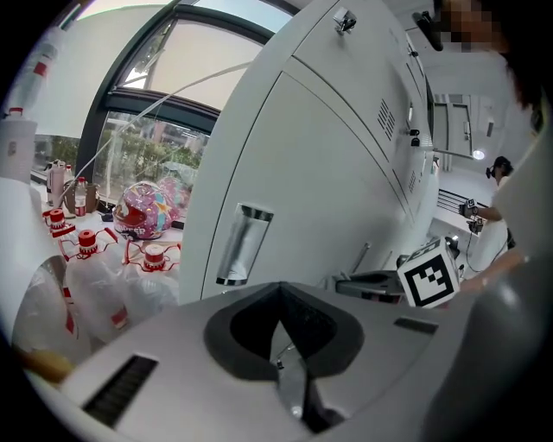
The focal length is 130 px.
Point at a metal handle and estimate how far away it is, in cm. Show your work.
Location: (251, 224)
Endpoints: (226, 242), (257, 252)
Size in the image = sqrt((257 - 226)**2 + (252 - 242)**2) = 33 px
Real size ~ 3.8 cm
Depth = focal length * real size / size in the image = 130 * 3.8 / 33 = 15.0 cm
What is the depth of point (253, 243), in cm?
14.8
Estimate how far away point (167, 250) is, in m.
0.40
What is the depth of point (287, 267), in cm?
18.7
